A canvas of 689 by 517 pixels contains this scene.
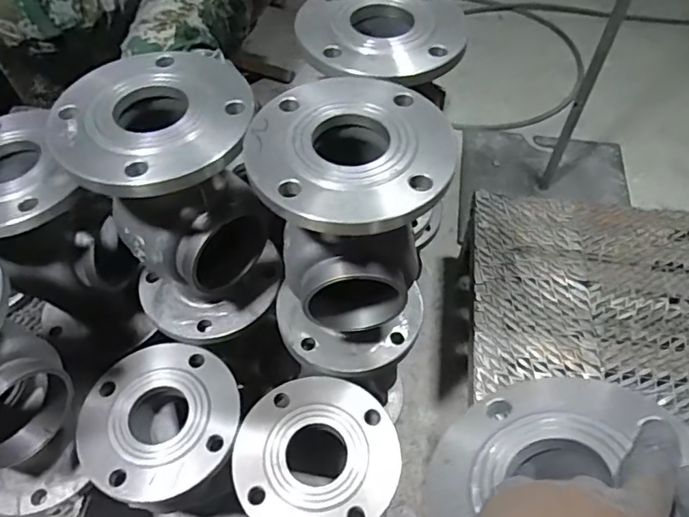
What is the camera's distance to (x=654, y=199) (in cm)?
120.9

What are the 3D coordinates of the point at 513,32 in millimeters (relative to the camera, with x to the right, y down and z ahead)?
(482, -644, 1559)

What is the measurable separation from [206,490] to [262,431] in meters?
0.28

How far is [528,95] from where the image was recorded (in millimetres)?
1357

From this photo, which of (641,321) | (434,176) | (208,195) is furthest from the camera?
(641,321)

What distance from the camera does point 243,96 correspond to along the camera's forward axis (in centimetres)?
49.7

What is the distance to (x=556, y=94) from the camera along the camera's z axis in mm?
1339

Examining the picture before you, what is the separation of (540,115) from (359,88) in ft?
3.07

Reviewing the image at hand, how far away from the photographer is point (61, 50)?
1.02m

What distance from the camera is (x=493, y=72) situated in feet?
4.72

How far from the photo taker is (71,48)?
103.3cm

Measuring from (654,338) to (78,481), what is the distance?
29.68 inches

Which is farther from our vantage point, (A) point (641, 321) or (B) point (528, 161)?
(B) point (528, 161)

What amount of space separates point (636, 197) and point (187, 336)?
103.2cm

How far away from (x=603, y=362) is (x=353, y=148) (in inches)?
18.33

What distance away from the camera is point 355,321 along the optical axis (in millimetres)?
551

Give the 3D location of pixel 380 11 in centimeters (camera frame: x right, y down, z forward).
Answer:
(3.8, -25.8, 57.1)

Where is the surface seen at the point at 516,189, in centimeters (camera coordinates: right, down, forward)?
(36.8, -14.8, 117.0)

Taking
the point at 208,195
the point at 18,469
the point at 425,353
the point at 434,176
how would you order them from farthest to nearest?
the point at 425,353 > the point at 18,469 > the point at 208,195 > the point at 434,176

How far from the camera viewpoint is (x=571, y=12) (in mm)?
1602

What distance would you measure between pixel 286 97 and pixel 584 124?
1122mm

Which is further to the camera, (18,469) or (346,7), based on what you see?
(18,469)

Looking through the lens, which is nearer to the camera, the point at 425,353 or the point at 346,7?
the point at 346,7
